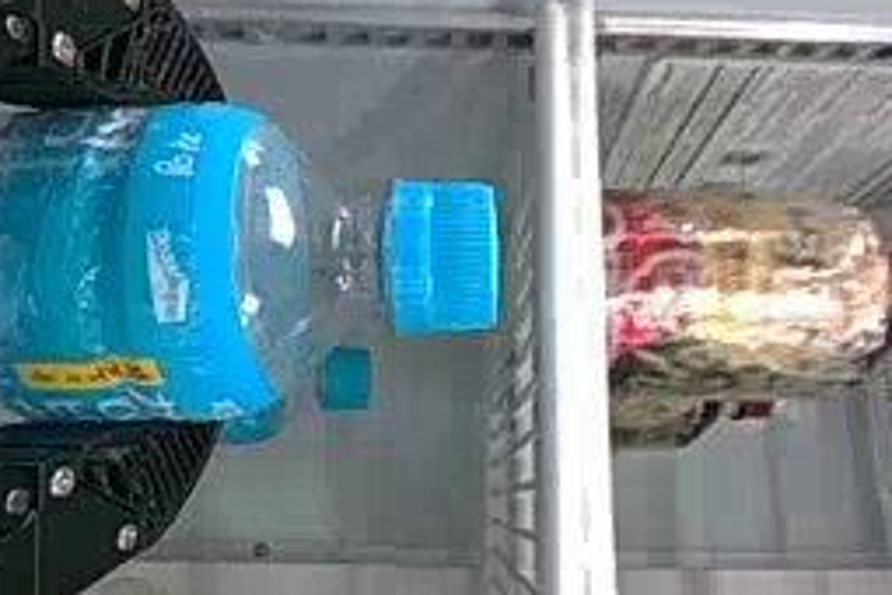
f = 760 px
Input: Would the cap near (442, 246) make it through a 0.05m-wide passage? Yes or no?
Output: yes
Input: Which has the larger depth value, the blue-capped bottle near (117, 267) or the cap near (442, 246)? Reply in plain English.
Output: The cap, I'd say.
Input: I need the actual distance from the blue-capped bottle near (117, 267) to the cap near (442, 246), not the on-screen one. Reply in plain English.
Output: About 0.062m, straight-line.
